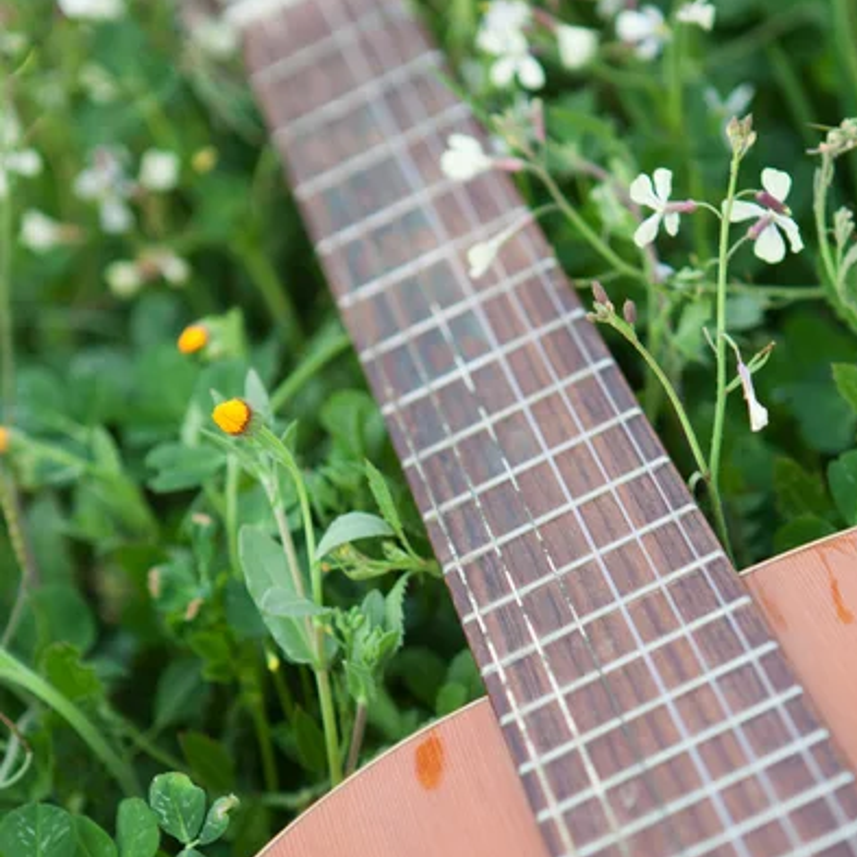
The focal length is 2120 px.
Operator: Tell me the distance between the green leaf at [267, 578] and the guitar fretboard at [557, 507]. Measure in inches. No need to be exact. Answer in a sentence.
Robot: The distance of the green leaf at [267, 578] from the guitar fretboard at [557, 507] is about 3 inches.
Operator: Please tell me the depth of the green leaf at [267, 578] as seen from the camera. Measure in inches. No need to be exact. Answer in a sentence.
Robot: The camera sees the green leaf at [267, 578] at a depth of 20 inches.
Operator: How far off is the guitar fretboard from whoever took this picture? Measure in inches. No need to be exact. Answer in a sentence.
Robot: The camera sees the guitar fretboard at a depth of 20 inches.
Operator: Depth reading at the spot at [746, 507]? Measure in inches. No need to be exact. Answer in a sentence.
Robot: In camera coordinates, the spot at [746, 507] has a depth of 21 inches.
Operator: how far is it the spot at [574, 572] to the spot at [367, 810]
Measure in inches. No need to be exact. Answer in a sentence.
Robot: Between the spot at [574, 572] and the spot at [367, 810], the distance is 3 inches.
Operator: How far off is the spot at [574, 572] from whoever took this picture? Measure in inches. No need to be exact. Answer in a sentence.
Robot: The z-distance from the camera to the spot at [574, 572] is 19 inches.
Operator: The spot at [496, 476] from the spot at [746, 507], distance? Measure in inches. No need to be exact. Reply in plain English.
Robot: Straight-line distance, the spot at [496, 476] to the spot at [746, 507]: 3 inches.
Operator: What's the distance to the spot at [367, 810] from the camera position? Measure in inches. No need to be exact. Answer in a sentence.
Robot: In this image, the depth of the spot at [367, 810] is roughly 18 inches.
